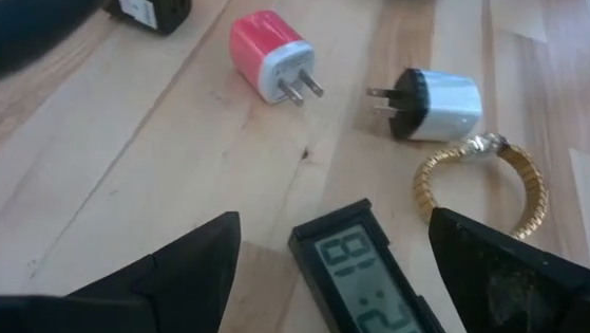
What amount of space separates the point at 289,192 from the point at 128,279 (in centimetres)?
9.2

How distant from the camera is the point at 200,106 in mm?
168

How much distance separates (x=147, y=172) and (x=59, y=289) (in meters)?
0.051

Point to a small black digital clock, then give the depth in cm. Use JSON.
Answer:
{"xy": [375, 289], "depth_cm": 12.2}

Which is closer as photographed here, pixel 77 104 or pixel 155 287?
pixel 155 287

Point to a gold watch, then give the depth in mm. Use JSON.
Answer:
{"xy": [496, 179], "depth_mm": 170}

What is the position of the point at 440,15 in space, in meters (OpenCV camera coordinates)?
(0.105, -0.109, 0.242)

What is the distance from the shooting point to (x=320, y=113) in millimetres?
177

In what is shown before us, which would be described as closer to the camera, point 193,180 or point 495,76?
point 193,180

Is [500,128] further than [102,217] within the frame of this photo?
Yes

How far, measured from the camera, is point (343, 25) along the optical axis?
0.218 m

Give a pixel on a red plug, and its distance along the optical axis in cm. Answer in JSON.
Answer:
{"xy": [269, 58], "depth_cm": 15.4}

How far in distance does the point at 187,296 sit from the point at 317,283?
6.0 centimetres

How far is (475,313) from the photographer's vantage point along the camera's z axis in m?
0.082

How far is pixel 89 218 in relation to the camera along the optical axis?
0.133 metres

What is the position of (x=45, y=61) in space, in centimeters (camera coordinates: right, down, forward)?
(-12.1, -5.1, 16.9)

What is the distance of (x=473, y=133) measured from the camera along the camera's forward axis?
185 millimetres

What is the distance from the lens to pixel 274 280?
5.14 inches

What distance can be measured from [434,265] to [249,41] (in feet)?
0.425

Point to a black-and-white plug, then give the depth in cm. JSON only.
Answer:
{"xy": [432, 106], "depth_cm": 15.5}

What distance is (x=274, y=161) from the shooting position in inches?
6.23
